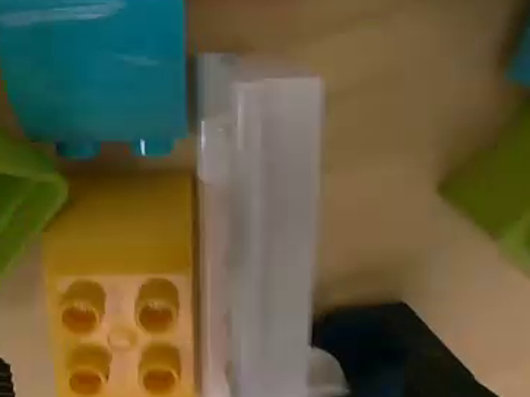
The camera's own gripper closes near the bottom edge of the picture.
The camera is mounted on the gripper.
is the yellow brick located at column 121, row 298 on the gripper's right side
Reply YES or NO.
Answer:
NO
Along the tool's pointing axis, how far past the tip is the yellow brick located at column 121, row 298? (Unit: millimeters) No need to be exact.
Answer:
27 mm
